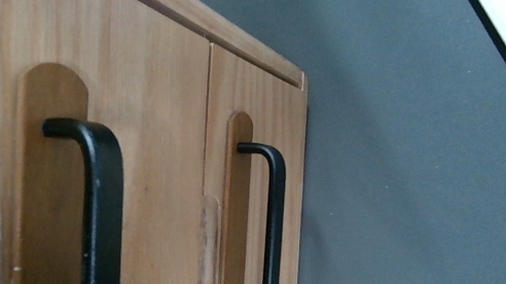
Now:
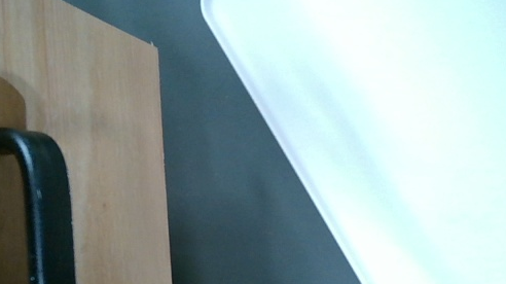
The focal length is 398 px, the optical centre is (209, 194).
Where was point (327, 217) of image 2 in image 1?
out of view
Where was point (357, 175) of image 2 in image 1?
out of view
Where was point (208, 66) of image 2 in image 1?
[451, 28]
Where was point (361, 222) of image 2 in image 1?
out of view
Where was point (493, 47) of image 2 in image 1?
out of view
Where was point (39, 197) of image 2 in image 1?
moved
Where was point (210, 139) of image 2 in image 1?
[438, 121]
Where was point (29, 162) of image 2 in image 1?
moved
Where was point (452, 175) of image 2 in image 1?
out of view
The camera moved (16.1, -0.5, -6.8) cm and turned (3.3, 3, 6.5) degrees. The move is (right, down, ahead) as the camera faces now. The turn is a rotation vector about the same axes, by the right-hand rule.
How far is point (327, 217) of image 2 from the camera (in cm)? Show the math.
In image 1: out of view, so can't triangulate
Depth by eye ≈ 33.9 cm
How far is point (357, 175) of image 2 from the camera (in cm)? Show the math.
In image 1: out of view, so can't triangulate
Depth by eye ≈ 32.5 cm
